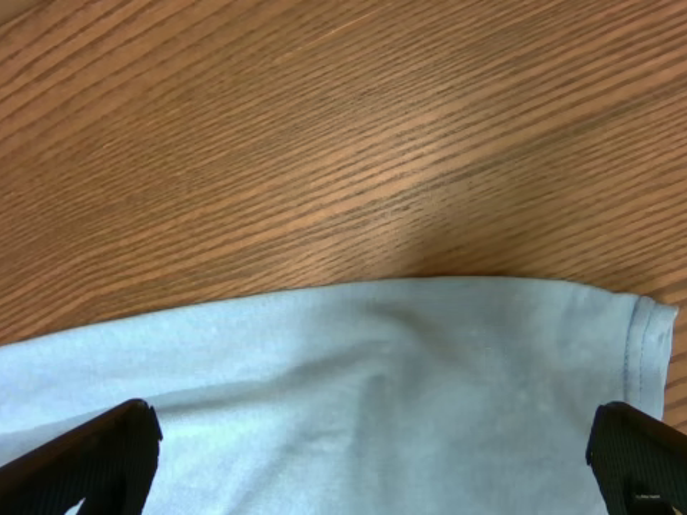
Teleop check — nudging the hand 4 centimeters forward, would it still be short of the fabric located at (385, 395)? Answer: yes
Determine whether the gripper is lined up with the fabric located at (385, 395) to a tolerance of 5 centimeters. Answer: no
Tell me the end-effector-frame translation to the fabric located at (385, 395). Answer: right 0.5 centimeters, down 8.5 centimeters and forward 10.6 centimeters
